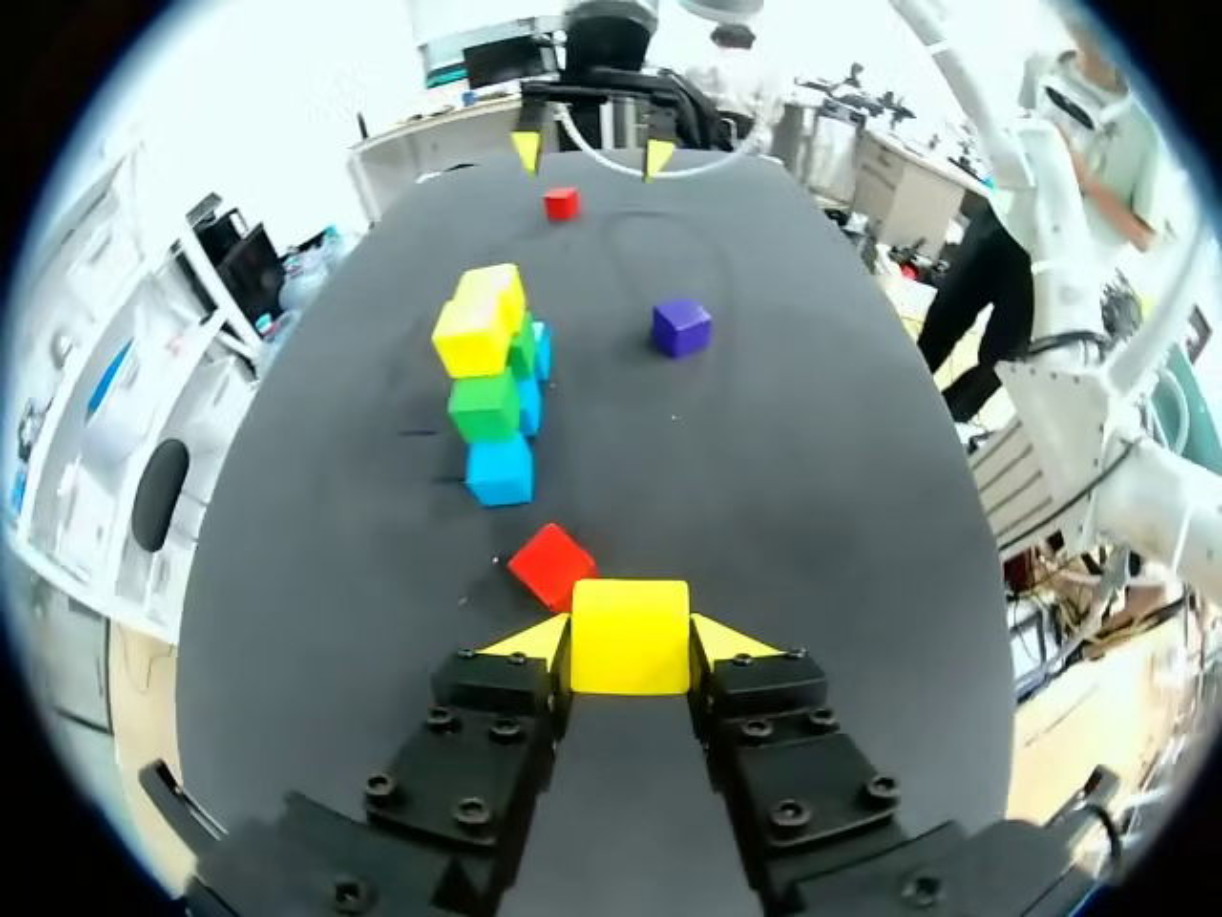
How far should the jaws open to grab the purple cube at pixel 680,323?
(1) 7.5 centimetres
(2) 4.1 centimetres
2
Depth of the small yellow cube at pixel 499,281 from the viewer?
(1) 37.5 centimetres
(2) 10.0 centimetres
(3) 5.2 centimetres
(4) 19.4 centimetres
4
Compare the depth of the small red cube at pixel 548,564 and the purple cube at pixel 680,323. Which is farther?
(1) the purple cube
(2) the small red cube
1
